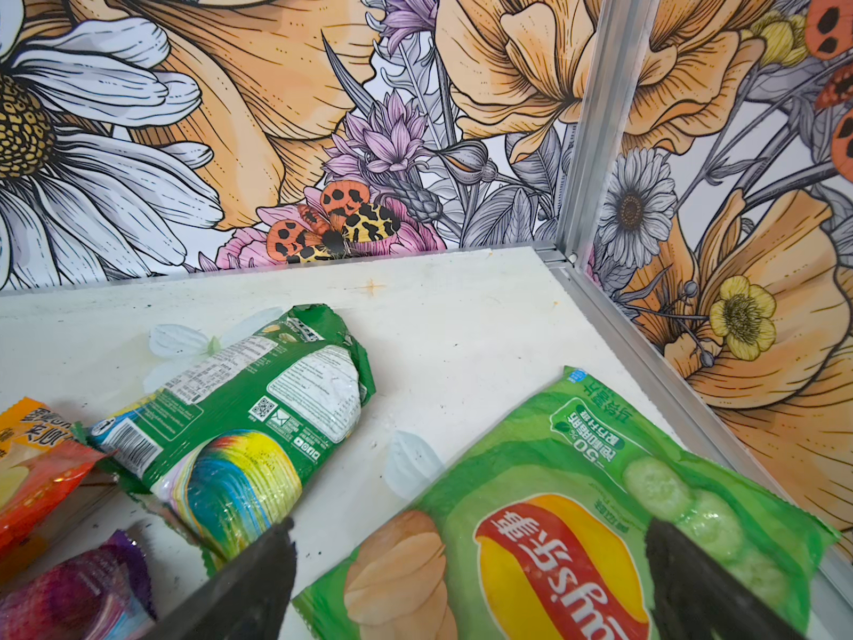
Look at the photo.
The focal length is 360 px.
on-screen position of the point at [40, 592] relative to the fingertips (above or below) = below
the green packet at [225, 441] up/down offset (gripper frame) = down by 5.0 centimeters
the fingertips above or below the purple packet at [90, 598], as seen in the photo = above
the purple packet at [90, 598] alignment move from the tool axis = left by 15.9 centimeters, down by 7.2 centimeters
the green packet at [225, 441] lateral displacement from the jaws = left by 13.4 centimeters
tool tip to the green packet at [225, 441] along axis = 9.5 centimeters
